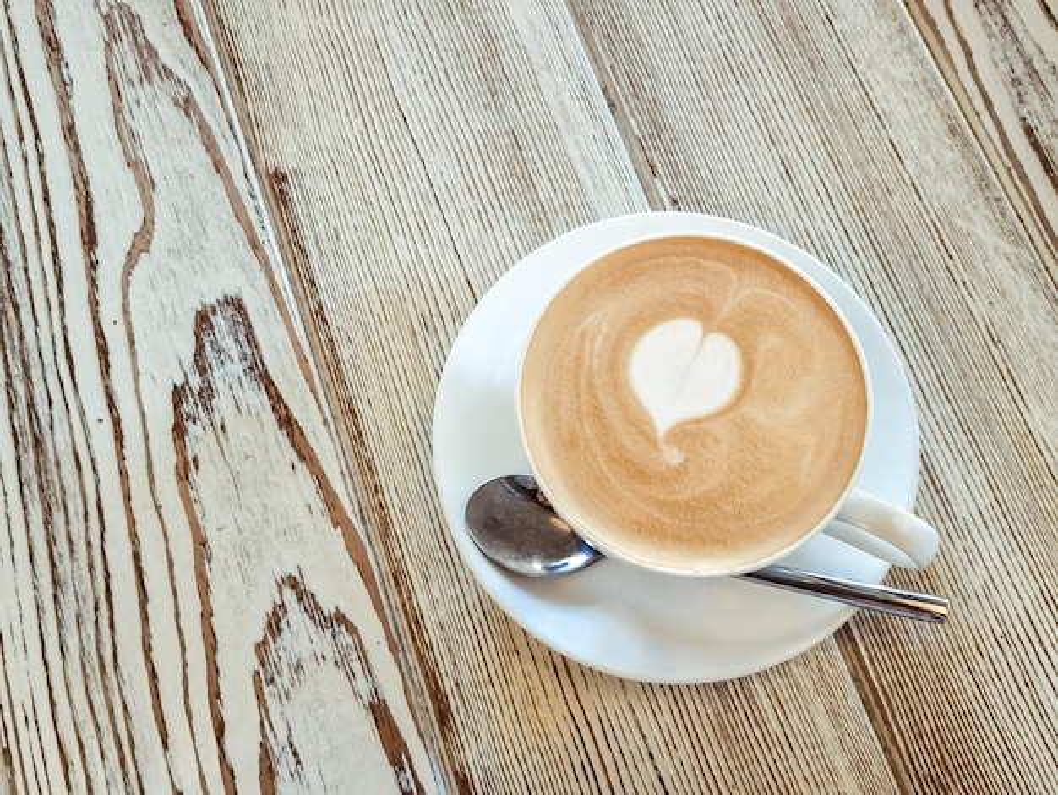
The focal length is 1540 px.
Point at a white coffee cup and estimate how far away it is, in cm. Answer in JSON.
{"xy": [703, 410], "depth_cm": 43.2}
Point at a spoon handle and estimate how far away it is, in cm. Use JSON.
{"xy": [856, 592], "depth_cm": 43.7}
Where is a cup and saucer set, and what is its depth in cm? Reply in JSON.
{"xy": [622, 589], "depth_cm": 44.9}
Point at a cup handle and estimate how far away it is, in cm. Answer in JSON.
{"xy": [884, 531], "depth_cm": 41.9}
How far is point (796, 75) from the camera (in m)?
0.521
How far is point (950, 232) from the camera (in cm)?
50.4
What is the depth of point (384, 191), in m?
0.515
